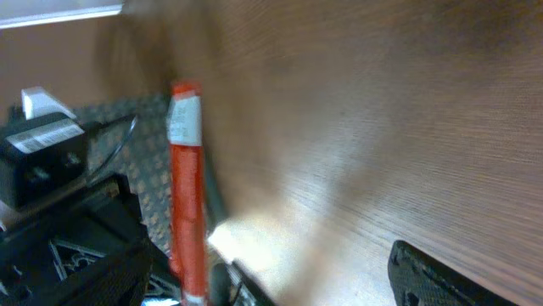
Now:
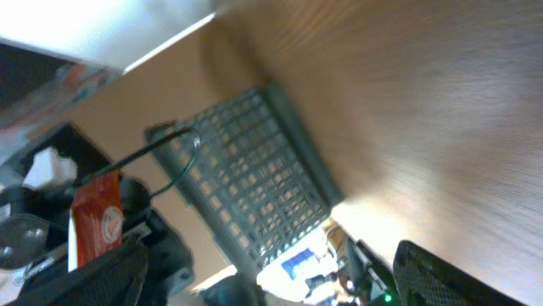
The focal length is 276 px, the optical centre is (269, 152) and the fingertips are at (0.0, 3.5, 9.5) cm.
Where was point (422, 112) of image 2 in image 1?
[327, 141]
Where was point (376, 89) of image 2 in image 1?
[293, 118]
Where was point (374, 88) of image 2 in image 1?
[291, 117]
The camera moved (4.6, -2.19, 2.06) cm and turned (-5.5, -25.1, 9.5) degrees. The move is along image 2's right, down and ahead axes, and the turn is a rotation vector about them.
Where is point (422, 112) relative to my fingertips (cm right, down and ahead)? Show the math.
Match in image 1: (327, 141)
Lens distortion: small
Without the rotation = (327, 141) rotated by (5.5, 25.1, -9.5) degrees = (472, 85)
Disparity in x = 472 - 422 = 50 px
Pixels from centre = 472 - 269 = 203 px
Depth = (focal length * move right - pixels from centre * move ahead) / disparity = (276 * 4.6 - 203 * 2.06) / 50 = (1269.6 - 418.18) / 50 = 851.42 / 50 = 17.0 cm
Right of the camera ~ 9.6 cm
Down from the camera ~ -2.4 cm
From the fingertips = (right, down, depth) - fingertips = (9.6, -2.4, 17.0) - (0.0, 3.5, 9.5) = (9.6, -5.9, 7.5) cm
Is that point where the fingertips would close? no
